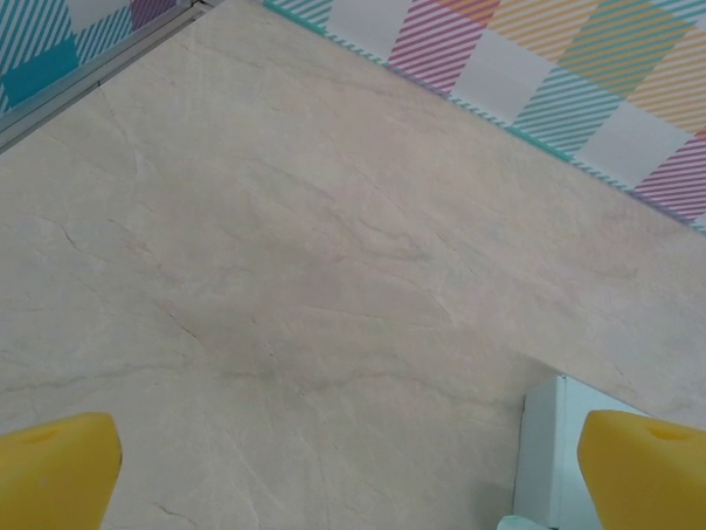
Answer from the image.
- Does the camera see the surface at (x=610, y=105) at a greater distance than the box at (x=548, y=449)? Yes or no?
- Yes.
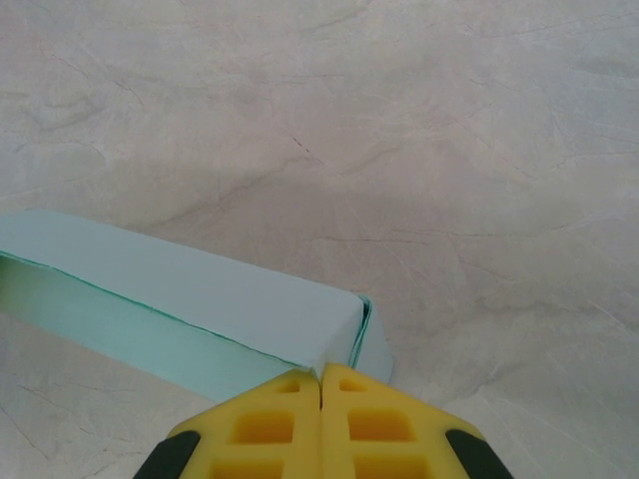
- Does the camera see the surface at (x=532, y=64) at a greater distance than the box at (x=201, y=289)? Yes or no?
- Yes.
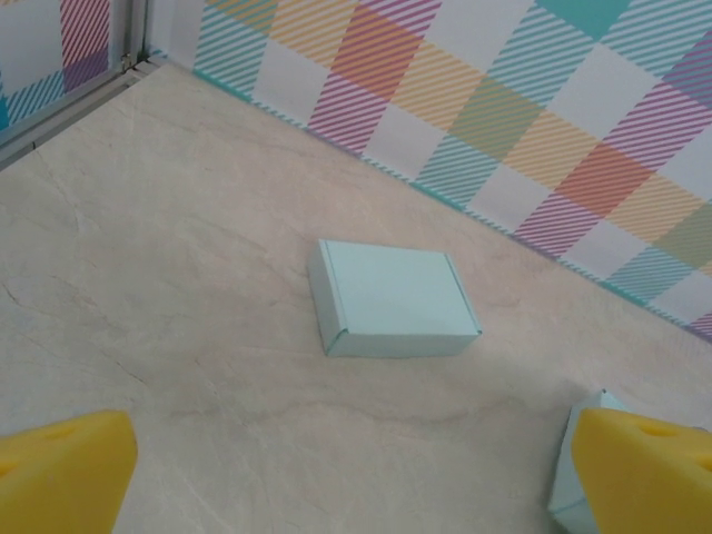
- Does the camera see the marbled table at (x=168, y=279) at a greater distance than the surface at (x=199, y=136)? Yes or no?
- No.
